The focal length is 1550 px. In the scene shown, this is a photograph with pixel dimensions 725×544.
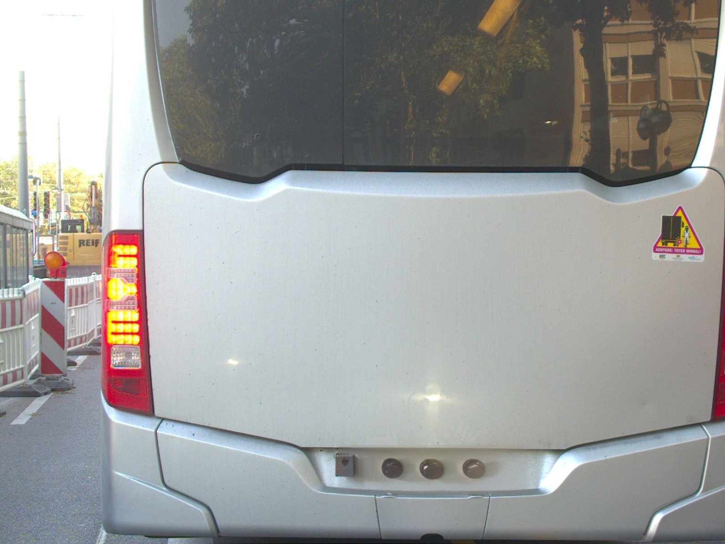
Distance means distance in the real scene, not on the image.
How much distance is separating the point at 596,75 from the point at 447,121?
56cm

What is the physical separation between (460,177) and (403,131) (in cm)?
27

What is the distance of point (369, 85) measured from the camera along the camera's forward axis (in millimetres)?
5678

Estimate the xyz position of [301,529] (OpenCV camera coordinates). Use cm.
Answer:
(-23, 95, 575)

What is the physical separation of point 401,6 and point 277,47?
0.48 m

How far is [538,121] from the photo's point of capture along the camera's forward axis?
5.73 meters

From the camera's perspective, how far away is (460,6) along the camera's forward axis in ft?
18.7

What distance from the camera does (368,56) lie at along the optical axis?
5654 millimetres

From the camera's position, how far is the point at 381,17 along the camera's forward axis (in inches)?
224

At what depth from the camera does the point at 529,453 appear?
570 centimetres

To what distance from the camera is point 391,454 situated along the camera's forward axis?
225 inches

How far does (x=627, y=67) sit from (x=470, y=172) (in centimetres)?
69

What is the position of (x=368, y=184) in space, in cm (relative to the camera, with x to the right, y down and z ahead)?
(2, -32, 573)

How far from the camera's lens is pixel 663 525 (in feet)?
18.9

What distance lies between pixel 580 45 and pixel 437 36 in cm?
54

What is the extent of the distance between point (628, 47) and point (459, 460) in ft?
5.38

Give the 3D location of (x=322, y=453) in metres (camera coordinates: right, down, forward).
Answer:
(-0.15, 0.66, 5.68)

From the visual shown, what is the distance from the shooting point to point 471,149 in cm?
568
